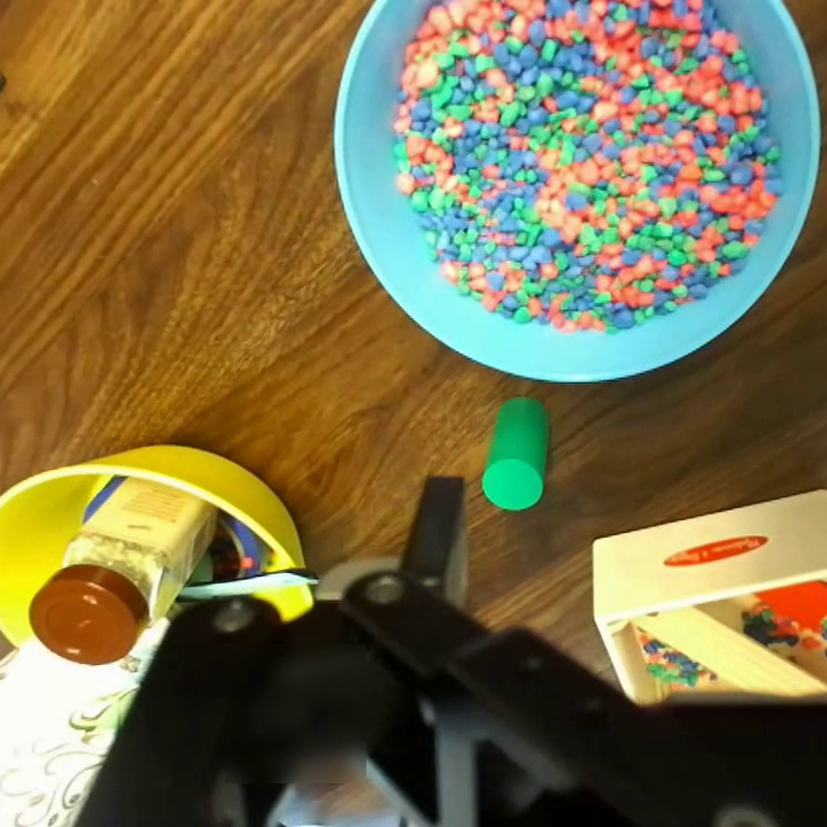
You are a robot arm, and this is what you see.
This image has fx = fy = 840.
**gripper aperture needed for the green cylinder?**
26mm wide.

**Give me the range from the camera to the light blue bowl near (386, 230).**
Estimated at 336mm.

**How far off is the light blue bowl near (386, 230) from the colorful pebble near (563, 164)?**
It comes to 77mm.

